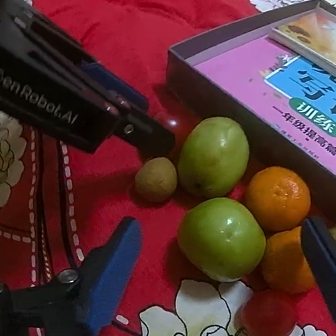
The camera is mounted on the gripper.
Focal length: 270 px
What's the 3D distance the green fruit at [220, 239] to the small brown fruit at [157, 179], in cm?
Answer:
5.6 cm
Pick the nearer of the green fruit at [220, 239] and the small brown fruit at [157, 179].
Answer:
the green fruit
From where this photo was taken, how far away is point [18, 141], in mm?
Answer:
187 mm
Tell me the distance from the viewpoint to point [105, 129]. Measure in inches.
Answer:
3.9 in
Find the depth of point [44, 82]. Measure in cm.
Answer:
7.6 cm
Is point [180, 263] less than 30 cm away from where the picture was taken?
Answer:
yes
